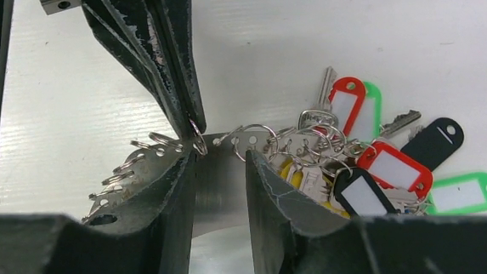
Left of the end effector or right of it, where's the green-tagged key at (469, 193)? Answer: Easy: right.
